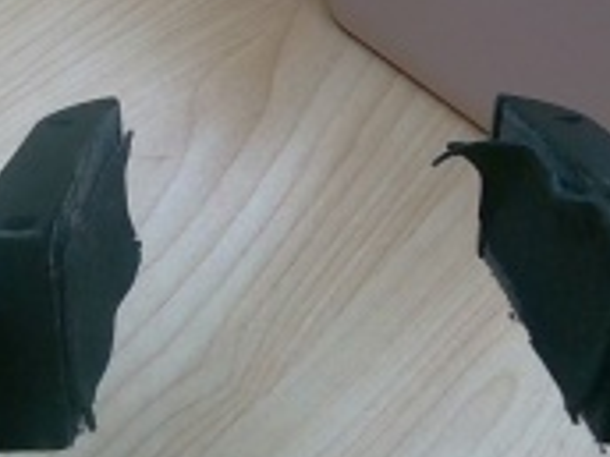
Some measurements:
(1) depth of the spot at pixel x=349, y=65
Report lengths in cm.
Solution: 26.4 cm
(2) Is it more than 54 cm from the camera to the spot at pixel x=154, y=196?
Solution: No
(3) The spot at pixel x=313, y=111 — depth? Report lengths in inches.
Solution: 10.0 in
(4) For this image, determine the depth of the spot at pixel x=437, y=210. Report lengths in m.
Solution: 0.243 m
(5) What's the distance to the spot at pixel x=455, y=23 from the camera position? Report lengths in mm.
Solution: 230 mm
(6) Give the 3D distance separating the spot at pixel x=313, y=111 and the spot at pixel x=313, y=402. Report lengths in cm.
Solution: 9.5 cm
